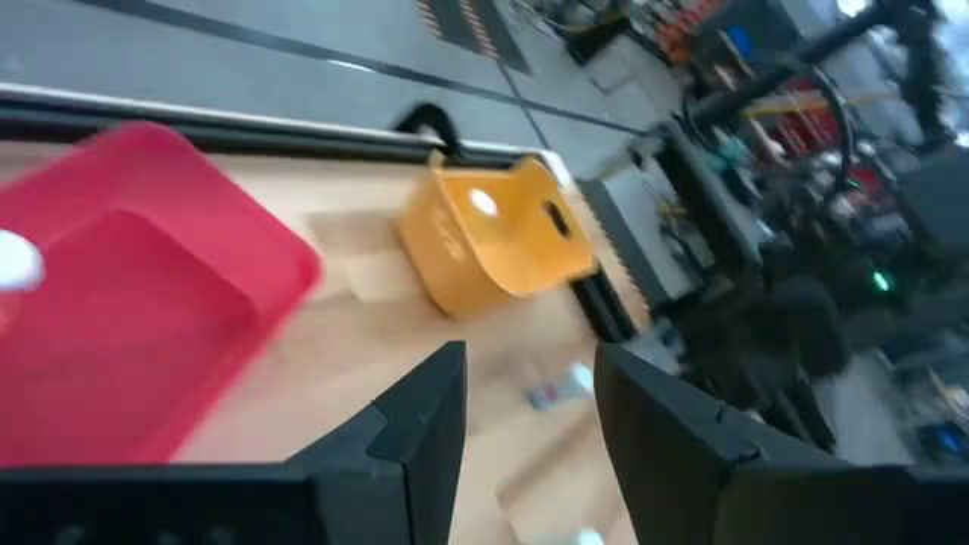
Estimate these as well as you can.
Q1. Sideways move to line up with the yellow bin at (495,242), please.
A1. 0.4 centimeters left

Q2. Could you tell me how far to the left or right the white cap at (21,262) is from the fingers?
(1) 19.7 centimeters left
(2) 19.7 centimeters right
A2. 1

